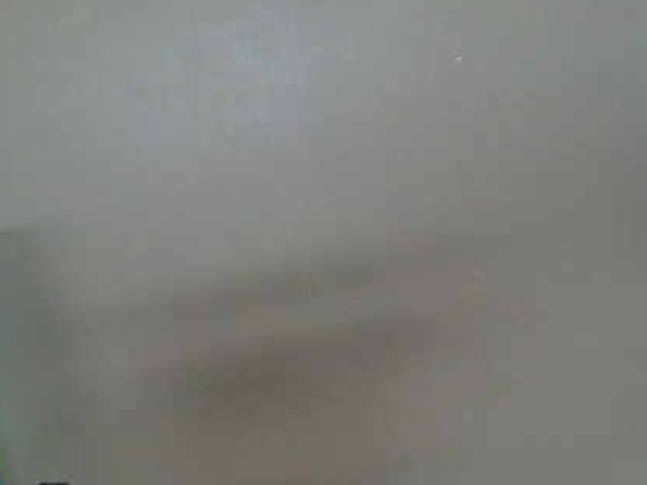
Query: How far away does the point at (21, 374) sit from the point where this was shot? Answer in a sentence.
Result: From the lens, the point at (21, 374) is about 21.9 in away.
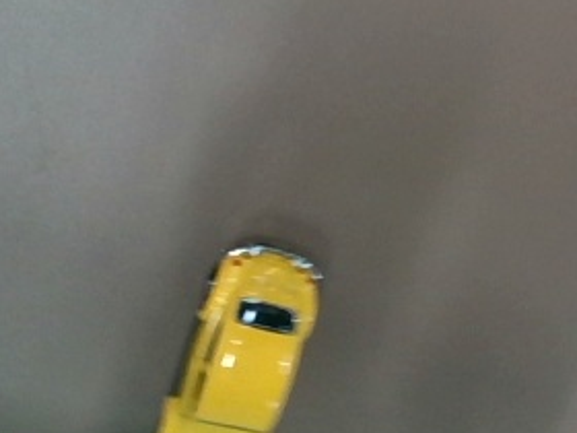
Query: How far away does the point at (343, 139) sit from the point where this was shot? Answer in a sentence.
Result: From the lens, the point at (343, 139) is about 13.2 in away.
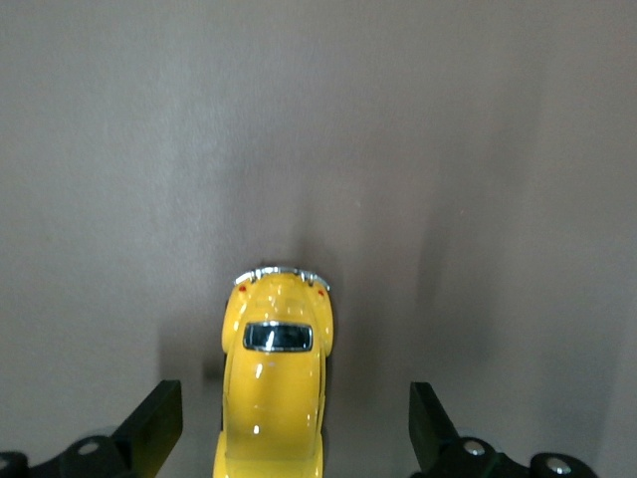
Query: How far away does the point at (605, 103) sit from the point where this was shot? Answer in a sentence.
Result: From the lens, the point at (605, 103) is about 6.5 in away.
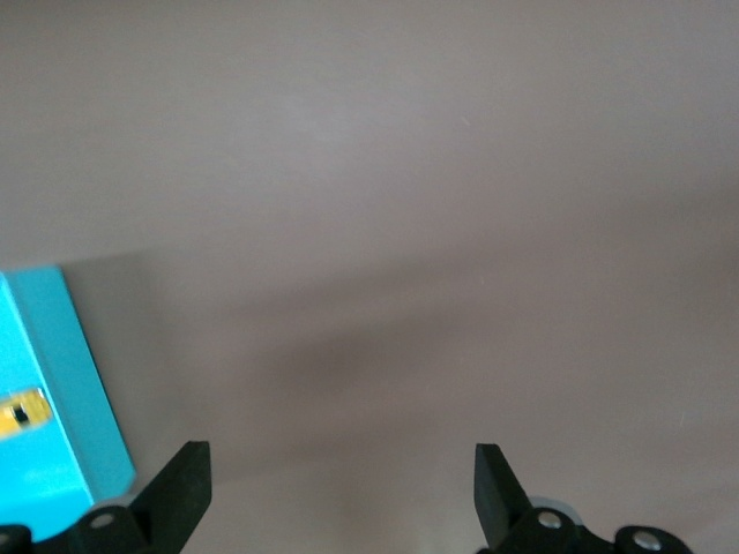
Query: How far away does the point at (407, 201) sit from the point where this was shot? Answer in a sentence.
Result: From the lens, the point at (407, 201) is about 21.1 in away.
